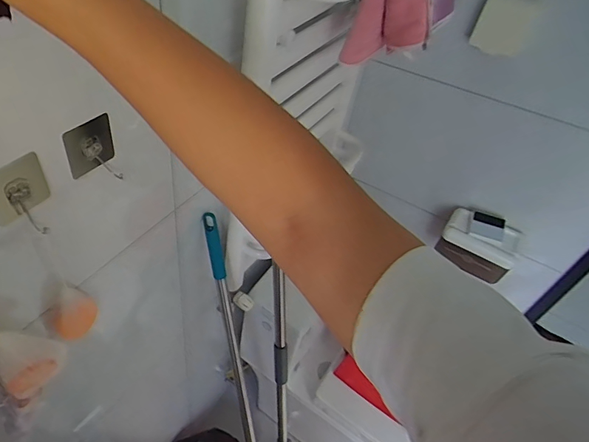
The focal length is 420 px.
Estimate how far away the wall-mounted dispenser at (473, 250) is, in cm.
117.9
